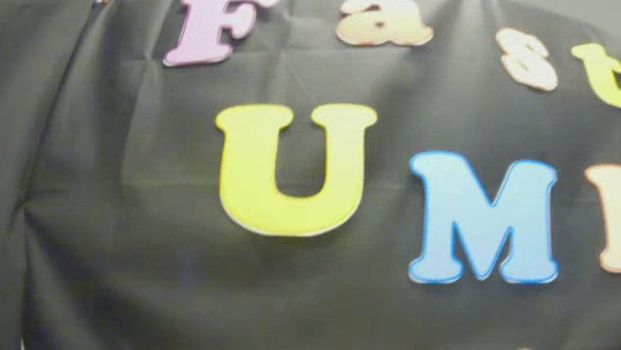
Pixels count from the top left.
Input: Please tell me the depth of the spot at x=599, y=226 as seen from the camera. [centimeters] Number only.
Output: 67.5
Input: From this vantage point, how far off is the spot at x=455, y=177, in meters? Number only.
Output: 0.781
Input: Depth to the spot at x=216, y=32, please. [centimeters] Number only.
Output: 96.1
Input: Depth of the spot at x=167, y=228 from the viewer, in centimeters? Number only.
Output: 74.7
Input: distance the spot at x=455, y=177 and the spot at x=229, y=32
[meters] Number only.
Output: 0.739
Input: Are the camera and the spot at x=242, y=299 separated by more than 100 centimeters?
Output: no
